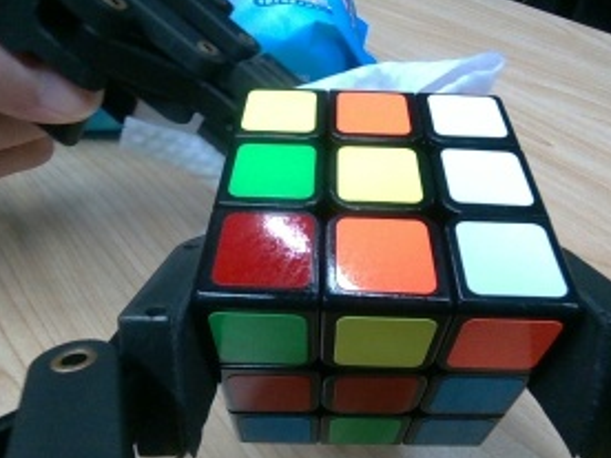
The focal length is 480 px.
> the colourful puzzle cube at (x=386, y=297) how wide
(in meters) Answer in JSON.
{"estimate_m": 0.057}
> Looking at this photo, what's the depth of the colourful puzzle cube at (x=386, y=297) (meters)? Answer in JSON.
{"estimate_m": 0.071}
